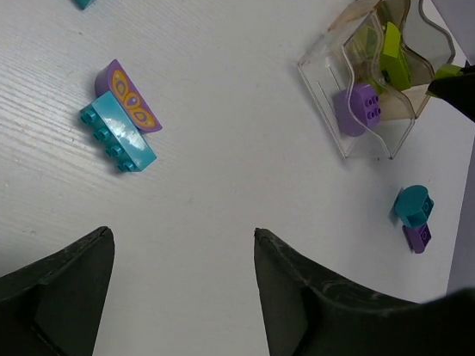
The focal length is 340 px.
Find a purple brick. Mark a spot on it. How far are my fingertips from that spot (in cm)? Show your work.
Where the fingertips would meet: pixel (182, 235), depth ≈ 14.9 cm
Purple brick: pixel (418, 236), depth ≈ 55.9 cm
Ahead = object depth − fingertip depth = 55.9 − 14.9 = 41.0 cm
Right of the fingertips ≈ 37.9 cm
Down from the fingertips ≈ 4.9 cm
Total distance = √(ahead² + right² + down²) = √(41.0² + 37.9² + 4.9²) = 56.0 cm
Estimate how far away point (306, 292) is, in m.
0.079
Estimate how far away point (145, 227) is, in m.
0.308
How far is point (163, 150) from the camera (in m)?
0.314
